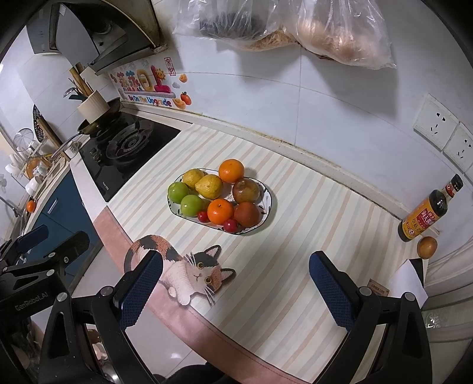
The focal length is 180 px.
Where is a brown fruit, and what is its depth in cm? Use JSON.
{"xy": [247, 215], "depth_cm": 38.4}
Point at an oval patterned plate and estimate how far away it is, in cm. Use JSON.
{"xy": [263, 203], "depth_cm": 44.0}
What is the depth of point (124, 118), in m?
0.878
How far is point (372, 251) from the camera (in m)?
0.344
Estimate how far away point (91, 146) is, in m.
0.797
